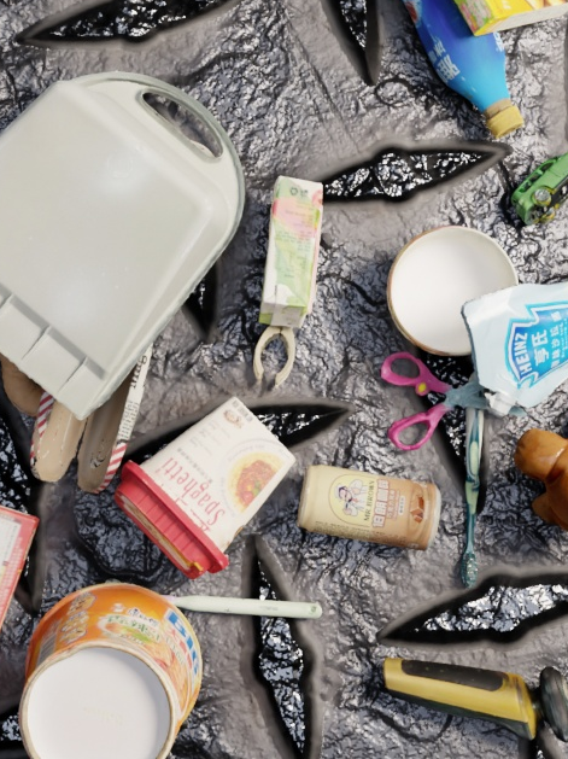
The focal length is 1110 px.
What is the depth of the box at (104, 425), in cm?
94.9
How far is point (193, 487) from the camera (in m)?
0.870
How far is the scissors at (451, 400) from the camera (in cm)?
97.7
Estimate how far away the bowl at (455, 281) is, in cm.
97.3
